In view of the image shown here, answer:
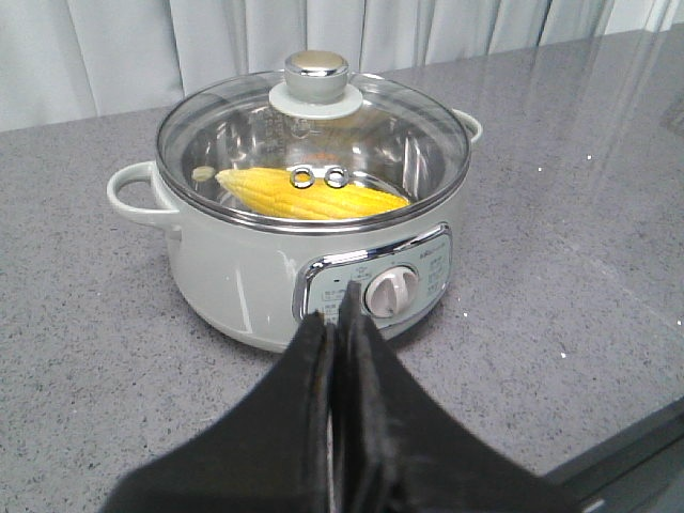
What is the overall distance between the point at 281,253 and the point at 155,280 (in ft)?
0.648

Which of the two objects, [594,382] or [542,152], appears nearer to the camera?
[594,382]

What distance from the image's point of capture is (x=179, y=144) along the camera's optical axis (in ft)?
1.305

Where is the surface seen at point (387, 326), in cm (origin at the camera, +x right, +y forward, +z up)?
(3.1, 36.2, -6.5)

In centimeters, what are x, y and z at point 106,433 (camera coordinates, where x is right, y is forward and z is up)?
(-15.8, 35.2, -13.4)

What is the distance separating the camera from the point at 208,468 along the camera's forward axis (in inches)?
2.33

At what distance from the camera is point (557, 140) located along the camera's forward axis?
0.699 meters

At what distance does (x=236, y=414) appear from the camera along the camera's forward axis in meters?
0.076

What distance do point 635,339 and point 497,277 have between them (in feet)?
0.390

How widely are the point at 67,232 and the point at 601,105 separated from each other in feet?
2.417

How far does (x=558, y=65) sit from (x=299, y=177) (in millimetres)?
674

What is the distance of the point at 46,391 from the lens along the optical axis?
0.377m

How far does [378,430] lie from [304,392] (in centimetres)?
1.6

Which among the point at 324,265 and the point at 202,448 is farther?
the point at 324,265

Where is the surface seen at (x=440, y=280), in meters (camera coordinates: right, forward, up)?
(0.070, 0.374, -0.034)

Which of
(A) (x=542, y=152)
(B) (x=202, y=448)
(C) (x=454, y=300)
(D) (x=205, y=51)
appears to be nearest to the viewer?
(B) (x=202, y=448)

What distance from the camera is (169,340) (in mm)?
416

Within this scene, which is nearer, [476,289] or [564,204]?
[476,289]

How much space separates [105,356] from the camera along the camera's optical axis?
40.2cm

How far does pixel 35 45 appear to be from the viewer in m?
0.633

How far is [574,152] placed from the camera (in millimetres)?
674

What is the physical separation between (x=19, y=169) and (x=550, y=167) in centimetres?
62.5

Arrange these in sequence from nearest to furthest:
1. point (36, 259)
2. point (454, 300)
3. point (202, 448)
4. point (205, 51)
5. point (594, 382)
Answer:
point (202, 448) < point (594, 382) < point (454, 300) < point (36, 259) < point (205, 51)
